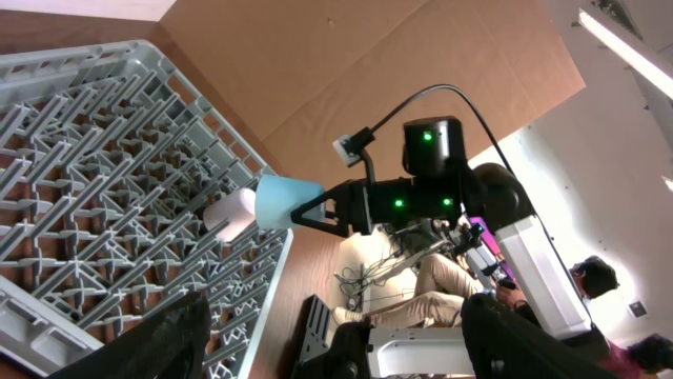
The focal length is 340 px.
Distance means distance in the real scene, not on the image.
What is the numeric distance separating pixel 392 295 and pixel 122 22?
9.588 feet

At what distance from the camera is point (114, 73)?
1.958 ft

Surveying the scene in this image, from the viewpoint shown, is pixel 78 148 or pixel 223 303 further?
pixel 223 303

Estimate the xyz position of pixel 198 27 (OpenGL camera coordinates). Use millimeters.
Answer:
(-366, 421, -880)

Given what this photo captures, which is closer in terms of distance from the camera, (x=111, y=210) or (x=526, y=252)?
(x=526, y=252)

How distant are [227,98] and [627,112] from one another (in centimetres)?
418.9

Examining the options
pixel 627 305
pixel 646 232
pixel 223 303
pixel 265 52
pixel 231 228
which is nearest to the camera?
pixel 223 303

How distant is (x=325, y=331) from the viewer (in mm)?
702

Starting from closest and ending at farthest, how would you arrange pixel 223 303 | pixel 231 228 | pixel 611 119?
pixel 223 303
pixel 231 228
pixel 611 119

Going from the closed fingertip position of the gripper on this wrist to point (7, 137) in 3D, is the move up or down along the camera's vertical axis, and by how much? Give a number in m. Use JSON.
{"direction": "up", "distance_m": 0.096}

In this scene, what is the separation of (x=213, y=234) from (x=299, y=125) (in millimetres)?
474

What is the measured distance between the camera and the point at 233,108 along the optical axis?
96.3cm

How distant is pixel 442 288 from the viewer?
2.136 metres

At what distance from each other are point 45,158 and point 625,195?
4904 millimetres

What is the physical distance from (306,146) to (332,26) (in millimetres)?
324

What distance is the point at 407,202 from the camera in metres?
0.424

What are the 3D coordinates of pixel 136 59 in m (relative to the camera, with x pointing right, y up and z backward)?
(-0.373, 0.240, -0.622)

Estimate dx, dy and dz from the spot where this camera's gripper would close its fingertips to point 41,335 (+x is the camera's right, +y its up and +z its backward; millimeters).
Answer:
(-258, -92, -199)

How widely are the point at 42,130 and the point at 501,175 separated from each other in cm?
58.2

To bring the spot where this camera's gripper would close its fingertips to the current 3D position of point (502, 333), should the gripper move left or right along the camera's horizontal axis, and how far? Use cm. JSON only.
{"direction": "right", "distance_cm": 3.8}

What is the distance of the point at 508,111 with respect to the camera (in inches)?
34.56

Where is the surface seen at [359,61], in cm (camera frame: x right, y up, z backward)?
(5.1, 33.0, -87.8)

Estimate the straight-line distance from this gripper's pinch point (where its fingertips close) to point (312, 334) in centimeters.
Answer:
62.4

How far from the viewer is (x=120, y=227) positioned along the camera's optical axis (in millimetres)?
425

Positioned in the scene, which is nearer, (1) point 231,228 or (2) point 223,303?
(2) point 223,303

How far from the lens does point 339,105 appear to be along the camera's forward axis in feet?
3.054

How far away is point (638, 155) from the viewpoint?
361.7 cm
